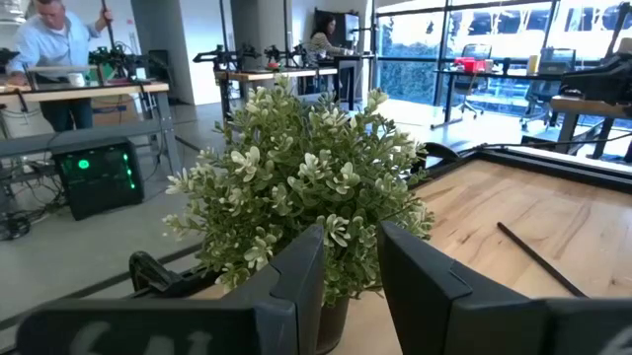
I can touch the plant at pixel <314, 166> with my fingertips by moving 1.3 cm left, 0.2 cm up and 7.6 cm forward.
